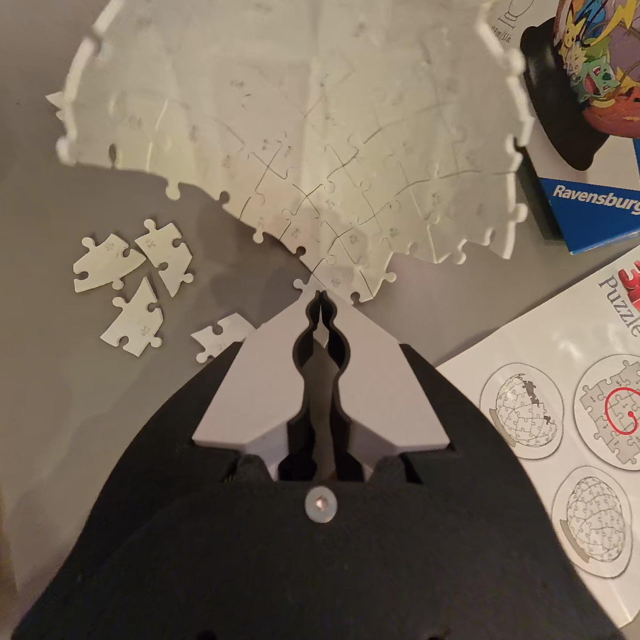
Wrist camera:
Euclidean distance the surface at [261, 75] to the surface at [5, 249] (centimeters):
17.6
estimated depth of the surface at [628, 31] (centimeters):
11.4
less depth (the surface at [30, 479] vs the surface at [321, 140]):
surface at [321, 140]
